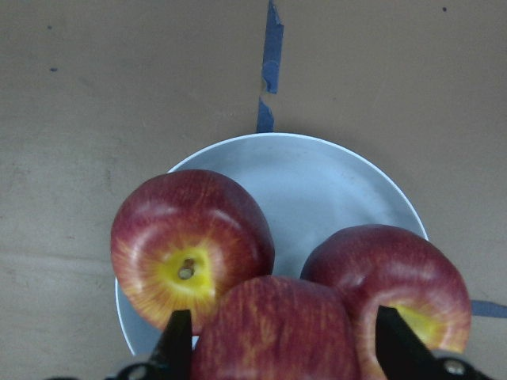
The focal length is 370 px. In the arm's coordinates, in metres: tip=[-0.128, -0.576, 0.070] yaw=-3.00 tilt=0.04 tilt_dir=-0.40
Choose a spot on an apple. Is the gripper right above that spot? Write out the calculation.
Apple: at (272, 328)
Going straight down, the gripper lands at: (278, 278)
Gap right in the image ≈ -0.005 m
Gap up in the image ≈ 0.018 m, after correcting for the viewing angle (in raw pixels, the point is below the landing spot)
Image right, in the arm's axes = (cos(yaw), sin(yaw)) = (cos(-3.00), sin(-3.00)) = (-0.990, -0.141)
Image up, in the arm's axes = (-sin(yaw), cos(yaw)) = (0.141, -0.990)
Move = gap right * image right + gap up * image up = -0.005 * (-0.990, -0.141) + 0.018 * (0.141, -0.990) = (0.007, -0.017) m
Goal = tip + move = (-0.128, -0.576) + (0.007, -0.017) = (-0.121, -0.593) m
Length of the move = sqrt(0.007^2 + (-0.017)^2) = 0.018 m
Lined up (within 0.02 m)? 0.018 < 0.02, so yes
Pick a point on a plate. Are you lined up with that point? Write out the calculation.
Plate: at (317, 178)
Going straight down, the gripper lands at: (278, 278)
Gap right in the image ≈ 0.023 m
Gap up in the image ≈ 0.061 m
Image right, in the arm's axes = (cos(yaw), sin(yaw)) = (cos(-3.00), sin(-3.00)) = (-0.990, -0.141)
Image up, in the arm's axes = (-sin(yaw), cos(yaw)) = (0.141, -0.990)
Move = gap right * image right + gap up * image up = 0.023 * (-0.990, -0.141) + 0.061 * (0.141, -0.990) = (-0.014, -0.064) m
Goal = tip + move = (-0.128, -0.576) + (-0.014, -0.064) = (-0.142, -0.640) m
Length of the move = sqrt((-0.014)^2 + (-0.064)^2) = 0.066 m
Lined up (within 0.02 m)? 0.066 >= 0.02, so no
